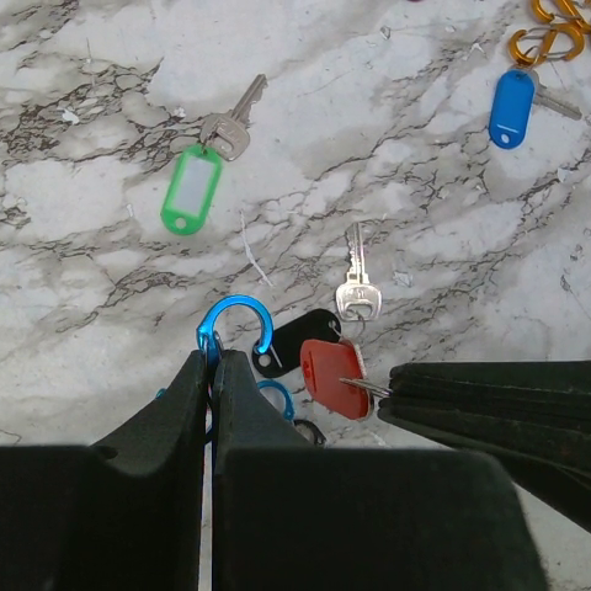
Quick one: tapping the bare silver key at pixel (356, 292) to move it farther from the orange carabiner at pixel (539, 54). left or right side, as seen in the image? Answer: right
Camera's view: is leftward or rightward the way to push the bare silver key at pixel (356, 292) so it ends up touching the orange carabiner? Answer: rightward
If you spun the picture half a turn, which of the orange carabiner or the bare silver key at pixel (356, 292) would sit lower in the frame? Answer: the orange carabiner
